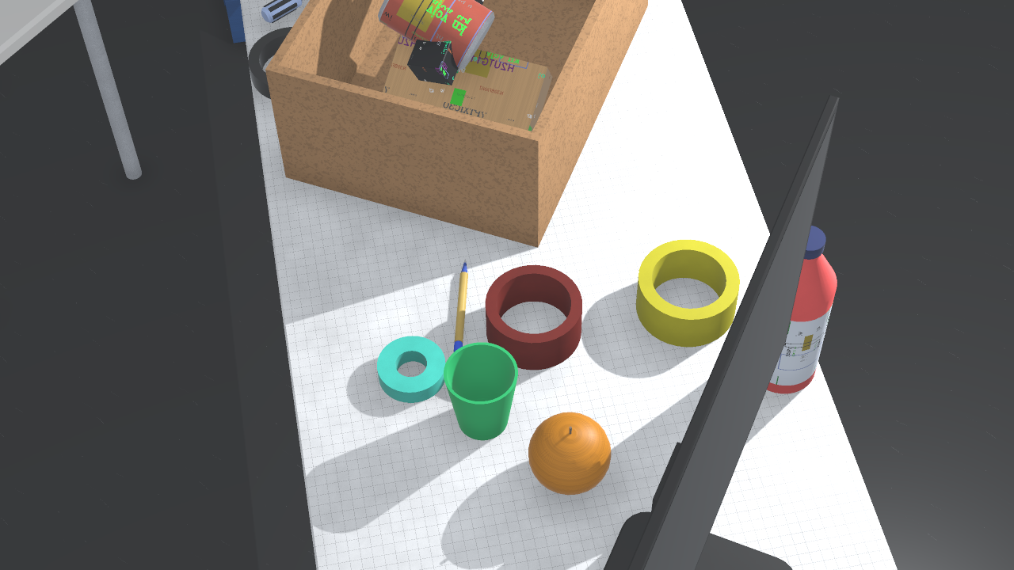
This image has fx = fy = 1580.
Which of the point at (409, 341) and the point at (196, 85) is at the front, depth-wise? Return JSON.
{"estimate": "point at (409, 341)"}

Which of the pen at (461, 308) and the point at (135, 232) is at the front, depth-wise? Return JSON.
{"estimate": "pen at (461, 308)"}

For the log: distance between the cup at (481, 382) and the pen at (461, 308)? (in cm) Return JSON.
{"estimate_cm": 11}

Is it more than 300 centimeters from the camera to the cup at (481, 382)? Return JSON.
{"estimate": false}

Under 280 centimeters from the camera, the point at (592, 479)? Return JSON.
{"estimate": true}

Please compute the straight-line distance between the point at (409, 341) and the point at (519, 442). (in cm) Return JSON.
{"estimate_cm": 16}

Along the viewing direction, how far away is the point at (489, 414)? (in cm) Return JSON.
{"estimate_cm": 151}

